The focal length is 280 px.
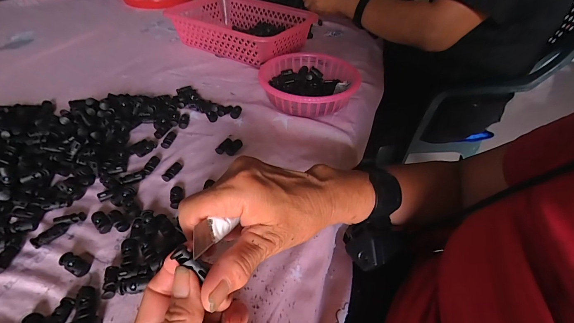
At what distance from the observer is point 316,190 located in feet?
0.771

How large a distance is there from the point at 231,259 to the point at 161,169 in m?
0.237

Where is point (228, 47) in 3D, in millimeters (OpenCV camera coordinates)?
(-119, -234, 579)

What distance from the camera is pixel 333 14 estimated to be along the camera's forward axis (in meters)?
0.753

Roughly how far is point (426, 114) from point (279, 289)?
528 millimetres

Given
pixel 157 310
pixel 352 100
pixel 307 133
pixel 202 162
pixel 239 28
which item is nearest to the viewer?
pixel 157 310

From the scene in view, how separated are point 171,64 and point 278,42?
22.4 centimetres

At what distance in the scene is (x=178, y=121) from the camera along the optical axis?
0.443 m

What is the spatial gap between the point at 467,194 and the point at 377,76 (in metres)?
0.367

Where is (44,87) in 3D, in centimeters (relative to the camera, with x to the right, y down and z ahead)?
(-43.3, -13.2, 50.6)

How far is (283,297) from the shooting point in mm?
260

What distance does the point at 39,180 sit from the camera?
339 millimetres

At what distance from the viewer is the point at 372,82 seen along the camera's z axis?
22.43 inches

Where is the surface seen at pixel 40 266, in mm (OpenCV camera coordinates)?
(-236, 100, 271)

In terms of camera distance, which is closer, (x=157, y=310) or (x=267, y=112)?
(x=157, y=310)

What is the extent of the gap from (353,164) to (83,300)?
0.335 meters

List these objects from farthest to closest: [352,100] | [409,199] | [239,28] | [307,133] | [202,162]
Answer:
[239,28]
[352,100]
[307,133]
[202,162]
[409,199]

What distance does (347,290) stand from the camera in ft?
0.963

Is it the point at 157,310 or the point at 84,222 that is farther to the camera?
the point at 84,222

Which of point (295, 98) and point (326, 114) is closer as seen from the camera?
point (295, 98)

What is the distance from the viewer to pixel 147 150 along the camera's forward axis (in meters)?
0.392

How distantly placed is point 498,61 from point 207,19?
666 mm

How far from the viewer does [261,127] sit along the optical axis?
44.1cm
